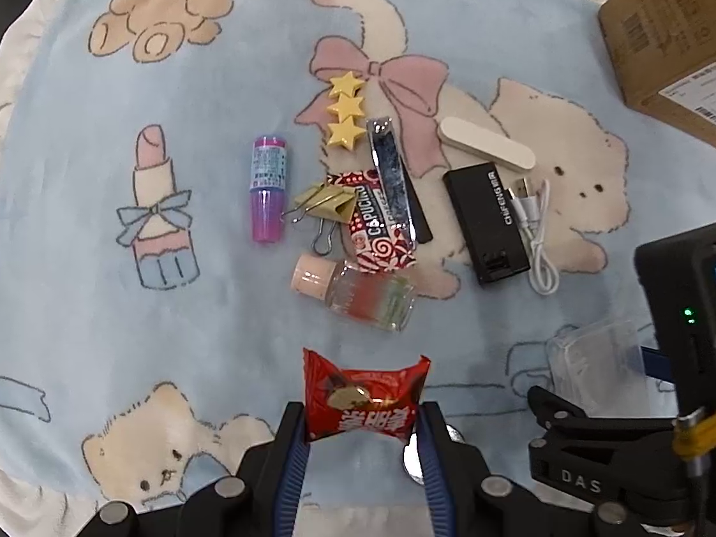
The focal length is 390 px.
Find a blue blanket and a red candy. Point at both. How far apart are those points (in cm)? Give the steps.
Blue blanket: at (97, 286), depth: about 16.9 cm
Red candy: at (364, 404), depth: about 10.1 cm
Difference across the image: about 14.3 cm
Depth difference = 16.9 - 10.1 = 6.8 cm
Distance = sqrt(difference across the image^2 + depth difference^2) = sqrt(14.3^2 + 6.8^2) = 15.8 cm
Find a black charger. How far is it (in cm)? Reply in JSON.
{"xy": [484, 222], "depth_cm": 19.0}
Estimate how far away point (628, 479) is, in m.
0.09
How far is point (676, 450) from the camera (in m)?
0.09
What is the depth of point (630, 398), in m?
0.21
